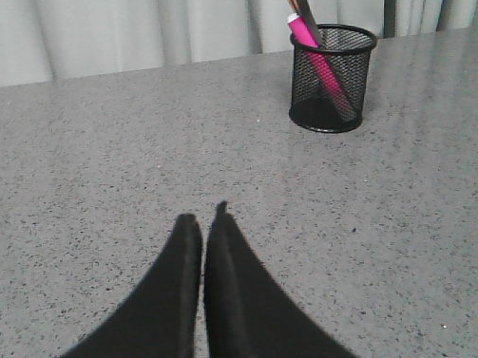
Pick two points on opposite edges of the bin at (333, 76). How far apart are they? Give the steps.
Actual size ≈ 12.2 cm
Opposite edges: (332, 132), (334, 24)
Size in the image = √((334 − 332)² + (132 − 24)²) = 108 px
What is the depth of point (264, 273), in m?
0.085
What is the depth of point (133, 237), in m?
0.373
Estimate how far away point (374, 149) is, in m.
0.477
